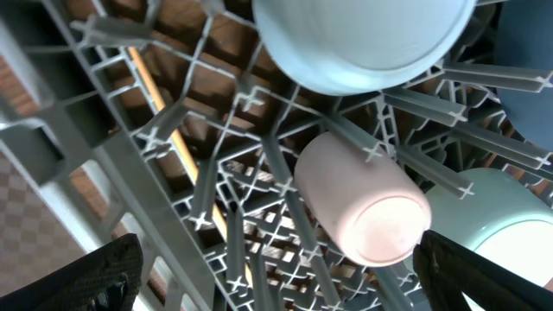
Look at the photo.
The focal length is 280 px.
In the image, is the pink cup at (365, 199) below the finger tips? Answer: no
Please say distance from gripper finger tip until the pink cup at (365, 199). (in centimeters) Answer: 7.7
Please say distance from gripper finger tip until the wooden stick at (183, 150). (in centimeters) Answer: 14.7
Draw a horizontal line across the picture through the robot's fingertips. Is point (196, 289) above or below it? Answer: below
